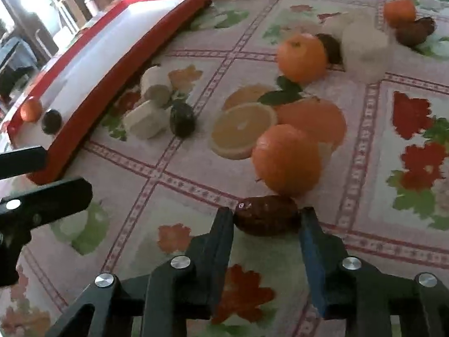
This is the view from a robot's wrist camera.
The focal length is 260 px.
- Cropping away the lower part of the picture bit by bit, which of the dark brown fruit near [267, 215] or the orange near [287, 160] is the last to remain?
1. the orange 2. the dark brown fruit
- 1
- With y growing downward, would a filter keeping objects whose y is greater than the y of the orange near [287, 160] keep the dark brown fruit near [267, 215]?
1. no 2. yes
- 2
